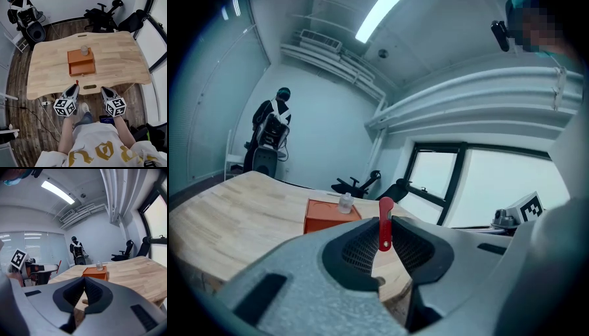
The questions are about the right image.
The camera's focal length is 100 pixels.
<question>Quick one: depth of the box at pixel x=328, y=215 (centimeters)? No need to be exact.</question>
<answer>Roughly 36 cm.</answer>
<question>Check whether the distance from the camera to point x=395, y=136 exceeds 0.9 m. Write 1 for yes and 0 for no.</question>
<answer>1</answer>
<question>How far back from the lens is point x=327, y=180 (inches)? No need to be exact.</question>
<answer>I'd estimate 84 in.</answer>
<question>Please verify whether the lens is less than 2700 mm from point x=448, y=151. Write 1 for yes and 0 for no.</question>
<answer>1</answer>
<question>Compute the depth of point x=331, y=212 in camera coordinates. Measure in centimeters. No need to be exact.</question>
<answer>Its depth is about 39 cm.</answer>
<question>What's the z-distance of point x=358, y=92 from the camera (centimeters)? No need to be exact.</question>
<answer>Approximately 214 cm.</answer>
